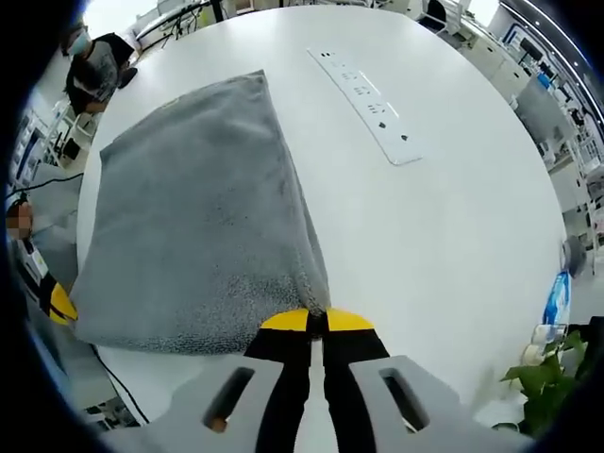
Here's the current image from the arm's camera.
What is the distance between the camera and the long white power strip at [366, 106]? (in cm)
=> 23.7 centimeters.
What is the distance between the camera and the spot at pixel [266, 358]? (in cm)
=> 6.3 centimeters.
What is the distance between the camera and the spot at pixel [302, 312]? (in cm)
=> 10.3 centimeters.
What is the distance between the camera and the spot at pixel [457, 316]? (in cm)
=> 16.6 centimeters.
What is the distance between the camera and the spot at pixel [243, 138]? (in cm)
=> 17.0 centimeters.
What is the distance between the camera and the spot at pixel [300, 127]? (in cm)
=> 22.3 centimeters.
